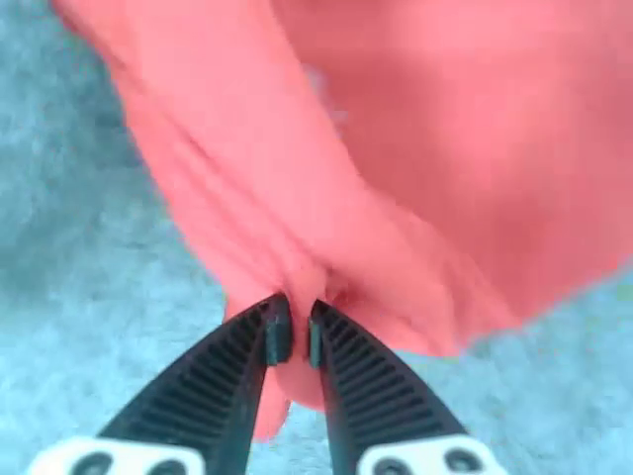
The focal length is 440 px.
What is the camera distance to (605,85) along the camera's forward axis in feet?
0.547

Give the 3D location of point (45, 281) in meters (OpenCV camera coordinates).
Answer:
(-0.125, 0.019, 0.200)

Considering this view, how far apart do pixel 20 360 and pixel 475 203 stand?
0.735 feet

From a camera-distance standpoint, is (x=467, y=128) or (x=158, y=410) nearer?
(x=158, y=410)

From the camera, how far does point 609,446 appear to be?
0.249 metres

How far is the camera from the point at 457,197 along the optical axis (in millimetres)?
182

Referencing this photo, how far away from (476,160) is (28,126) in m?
0.177

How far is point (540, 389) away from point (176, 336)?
0.186m

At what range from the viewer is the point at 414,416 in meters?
0.086

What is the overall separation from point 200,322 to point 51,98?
11.1 centimetres

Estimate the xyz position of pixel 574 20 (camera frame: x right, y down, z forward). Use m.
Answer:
(0.088, -0.077, 0.158)

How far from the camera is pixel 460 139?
174 millimetres

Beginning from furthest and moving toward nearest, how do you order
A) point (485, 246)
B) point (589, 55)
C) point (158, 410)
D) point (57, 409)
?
point (57, 409) > point (485, 246) > point (589, 55) > point (158, 410)

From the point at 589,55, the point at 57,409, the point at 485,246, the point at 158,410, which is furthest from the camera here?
the point at 57,409

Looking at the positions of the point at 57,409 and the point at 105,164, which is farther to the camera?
the point at 57,409

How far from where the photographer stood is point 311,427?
9.30 inches

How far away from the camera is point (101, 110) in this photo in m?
0.174

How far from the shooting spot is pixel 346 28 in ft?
0.515

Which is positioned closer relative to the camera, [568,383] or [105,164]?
[105,164]

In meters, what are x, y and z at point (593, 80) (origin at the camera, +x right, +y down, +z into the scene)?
(0.100, -0.058, 0.166)

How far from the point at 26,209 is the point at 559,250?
22.6 cm

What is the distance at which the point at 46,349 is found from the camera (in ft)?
0.700

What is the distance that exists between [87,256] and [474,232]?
167 mm
